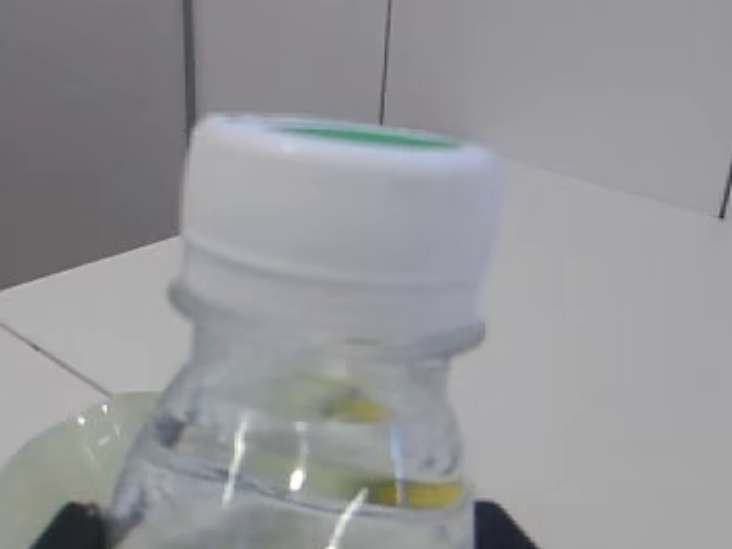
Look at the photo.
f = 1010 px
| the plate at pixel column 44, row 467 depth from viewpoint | 44.9 centimeters |
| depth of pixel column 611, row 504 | 54.4 centimeters |
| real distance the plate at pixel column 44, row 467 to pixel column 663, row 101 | 70.3 centimeters |
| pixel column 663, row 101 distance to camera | 95.9 centimeters |
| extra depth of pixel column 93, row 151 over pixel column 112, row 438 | 86.8 centimeters |
